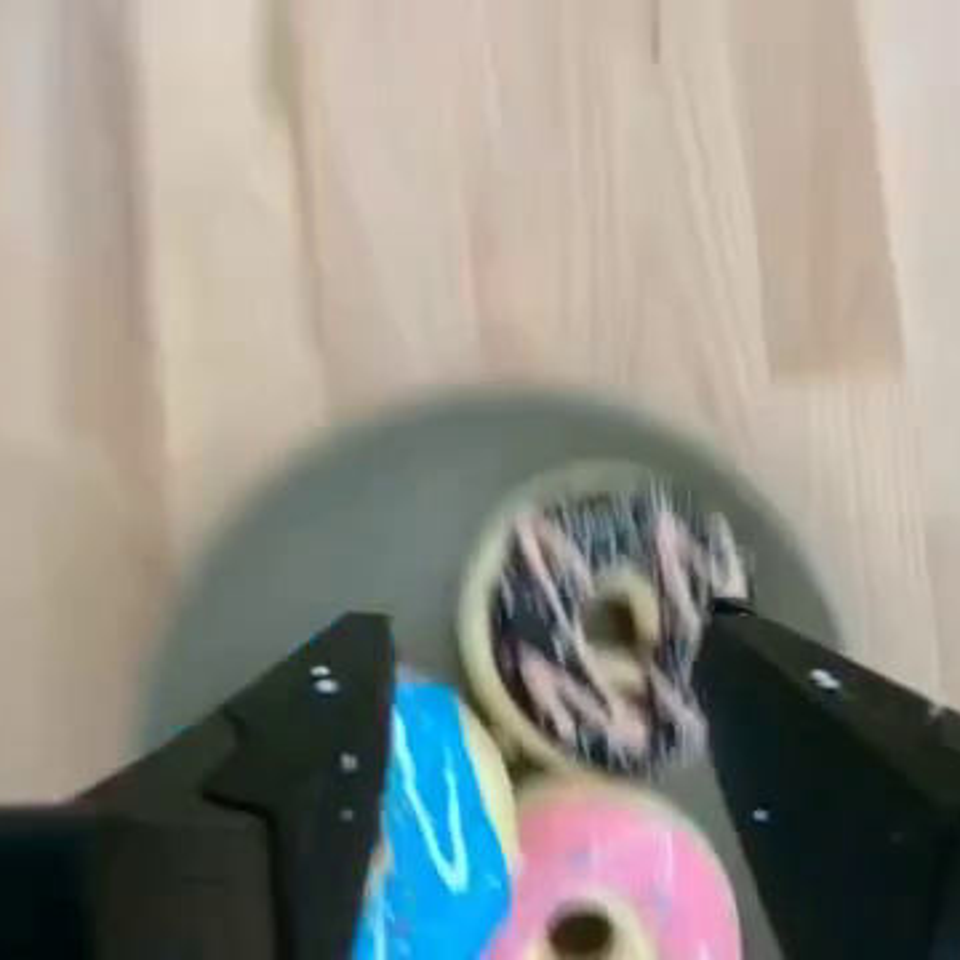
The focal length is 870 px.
(1) Advance the TCP 300 millimetres along its approach direction: would it remain short of the grey plate at (326, 534)? (Y/N)
Solution: N.
(2) In this picture, the grey plate at (326, 534) is left of the gripper or right?
Solution: Left.
